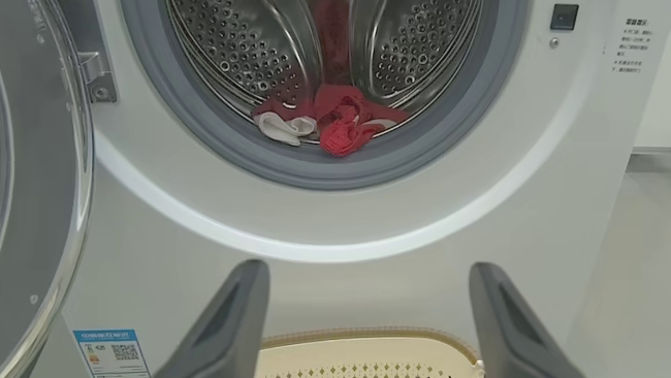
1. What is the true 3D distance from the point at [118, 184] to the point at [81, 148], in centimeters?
16.7
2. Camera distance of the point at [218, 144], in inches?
16.7
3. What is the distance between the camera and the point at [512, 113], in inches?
16.4
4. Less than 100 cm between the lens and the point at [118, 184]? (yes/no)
yes
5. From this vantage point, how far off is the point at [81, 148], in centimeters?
26.1
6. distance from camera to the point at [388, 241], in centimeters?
47.6
